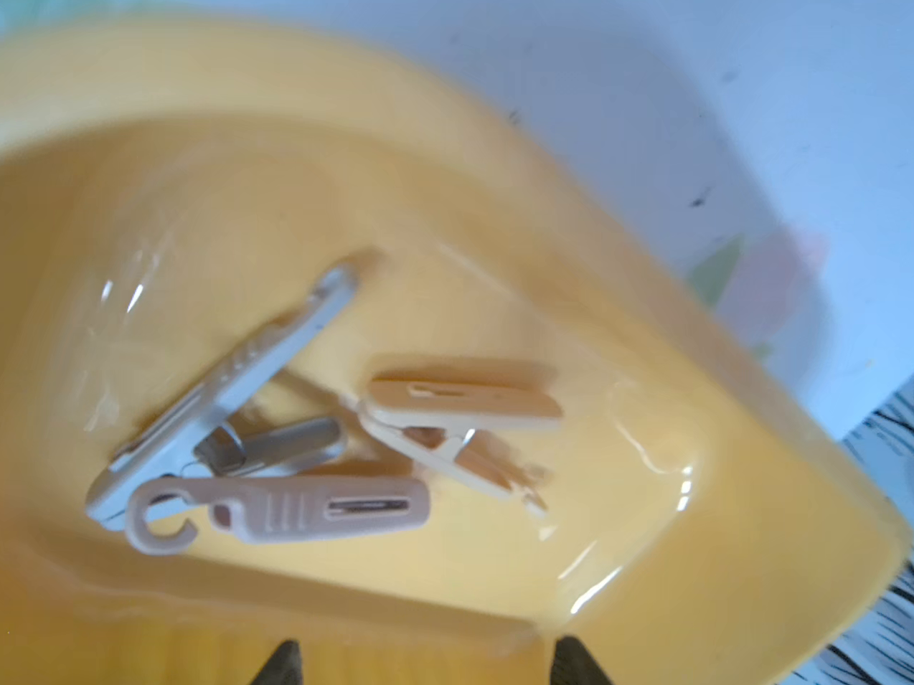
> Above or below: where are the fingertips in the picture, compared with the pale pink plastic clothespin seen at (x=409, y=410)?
Below.
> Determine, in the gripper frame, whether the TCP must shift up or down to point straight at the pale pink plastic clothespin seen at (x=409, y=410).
Up.
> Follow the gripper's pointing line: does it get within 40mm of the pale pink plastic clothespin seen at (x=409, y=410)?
Yes.
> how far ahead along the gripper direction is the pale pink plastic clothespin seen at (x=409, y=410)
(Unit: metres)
Approx. 0.043m.
